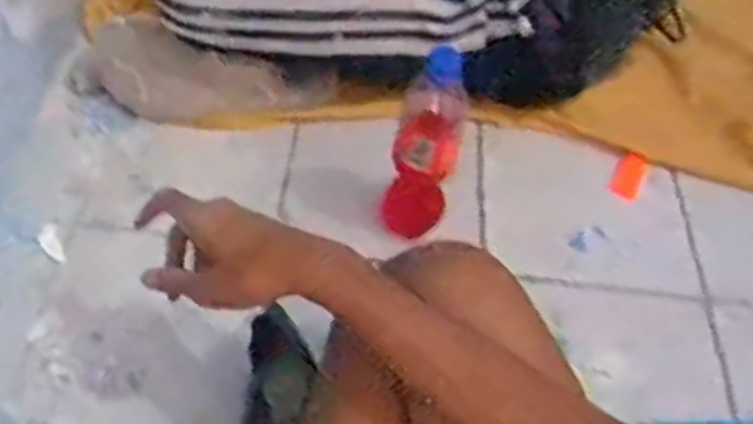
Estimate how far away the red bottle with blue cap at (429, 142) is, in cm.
70.9
